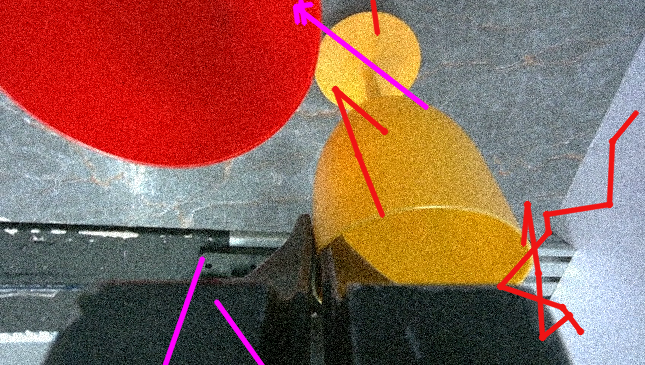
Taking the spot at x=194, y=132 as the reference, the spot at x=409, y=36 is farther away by 109 millimeters.
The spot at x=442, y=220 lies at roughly 152 millimeters from the camera.
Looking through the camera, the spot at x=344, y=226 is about 102 millimeters away.
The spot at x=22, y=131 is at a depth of 237 millimeters.
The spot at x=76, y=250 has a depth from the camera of 283 millimeters.
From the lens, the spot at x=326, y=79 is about 234 millimeters away.
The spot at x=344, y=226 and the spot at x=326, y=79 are 158 millimeters apart.
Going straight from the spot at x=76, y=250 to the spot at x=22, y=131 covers 107 millimeters.
